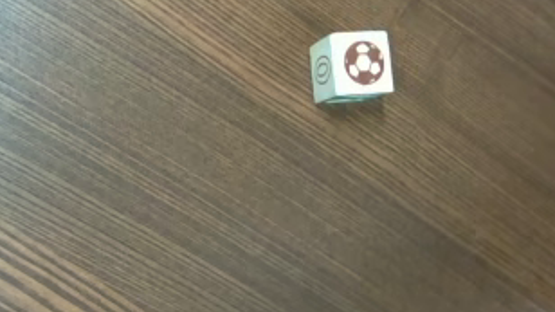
Could you tell me how far apart the point at 85,266 and the point at 2,266 really are? I need it in mm. Answer in JSON.
Answer:
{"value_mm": 38}
depth of the point at 400,179
I need it in mm. Answer in JSON.
Answer:
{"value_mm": 325}
distance from the point at 136,161 to the point at 200,305? I need it in mm. Answer in JSON.
Answer:
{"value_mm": 78}
Say which is more distant from the camera: the point at 530,226 or the point at 136,161. Answer in JSON.
Answer:
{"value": "point at 530,226"}
